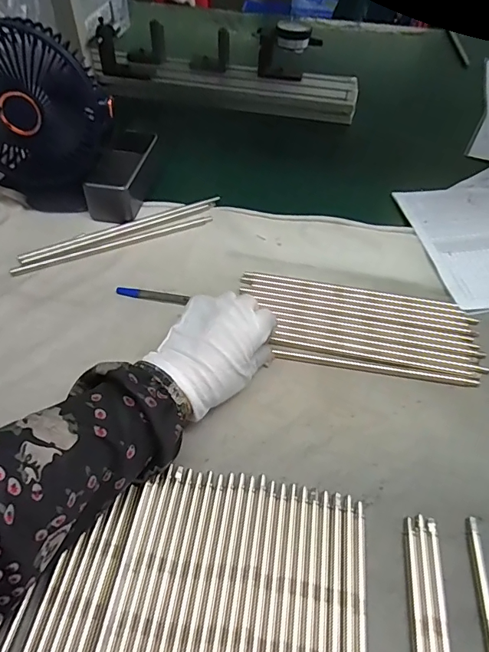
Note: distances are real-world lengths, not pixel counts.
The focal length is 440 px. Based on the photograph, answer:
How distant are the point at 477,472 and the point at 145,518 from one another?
0.833 ft

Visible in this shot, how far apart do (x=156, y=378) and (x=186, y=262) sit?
20.4cm

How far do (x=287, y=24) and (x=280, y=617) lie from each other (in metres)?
0.778

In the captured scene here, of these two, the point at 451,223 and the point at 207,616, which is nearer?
the point at 207,616

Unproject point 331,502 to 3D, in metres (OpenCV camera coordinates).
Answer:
(0.064, 0.130, 0.325)

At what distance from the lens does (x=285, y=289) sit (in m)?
0.462

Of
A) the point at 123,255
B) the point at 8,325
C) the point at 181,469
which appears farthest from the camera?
the point at 123,255

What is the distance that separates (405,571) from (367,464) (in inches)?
2.98

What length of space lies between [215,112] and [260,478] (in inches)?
25.09

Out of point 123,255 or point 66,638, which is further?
point 123,255

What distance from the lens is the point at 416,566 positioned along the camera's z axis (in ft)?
0.985

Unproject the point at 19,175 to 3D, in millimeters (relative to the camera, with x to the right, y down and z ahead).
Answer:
(-252, -169, 497)

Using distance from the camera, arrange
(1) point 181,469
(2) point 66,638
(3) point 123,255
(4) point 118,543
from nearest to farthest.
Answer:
(2) point 66,638 < (4) point 118,543 < (1) point 181,469 < (3) point 123,255

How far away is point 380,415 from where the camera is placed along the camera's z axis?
0.376m

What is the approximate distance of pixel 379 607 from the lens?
285 millimetres

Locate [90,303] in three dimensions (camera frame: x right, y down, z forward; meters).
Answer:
(-0.155, -0.023, 0.448)

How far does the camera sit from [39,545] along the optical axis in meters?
0.251

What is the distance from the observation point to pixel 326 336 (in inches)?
16.77

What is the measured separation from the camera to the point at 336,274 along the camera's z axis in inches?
19.02

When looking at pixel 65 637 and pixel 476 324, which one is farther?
pixel 476 324

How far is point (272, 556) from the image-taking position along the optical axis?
0.989ft

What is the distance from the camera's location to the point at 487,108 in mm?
747

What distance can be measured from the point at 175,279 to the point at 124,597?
29.2cm
